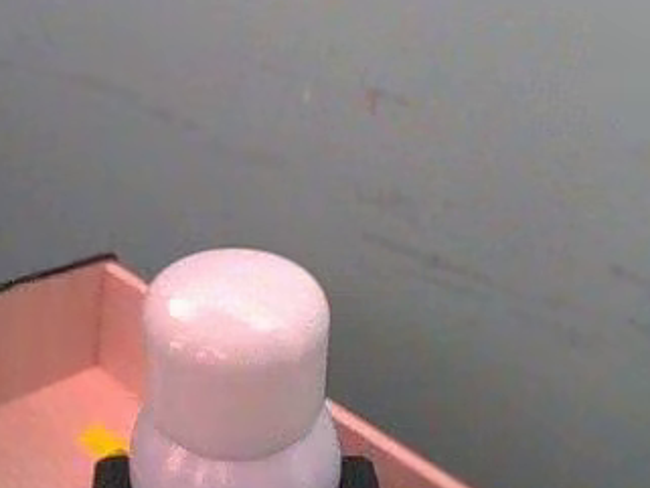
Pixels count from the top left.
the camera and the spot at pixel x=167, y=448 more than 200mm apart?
no
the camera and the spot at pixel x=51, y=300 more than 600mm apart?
no
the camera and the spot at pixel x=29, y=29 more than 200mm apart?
yes
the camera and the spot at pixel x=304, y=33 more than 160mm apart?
yes
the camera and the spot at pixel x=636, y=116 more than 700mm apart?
no
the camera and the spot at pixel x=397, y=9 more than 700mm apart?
no
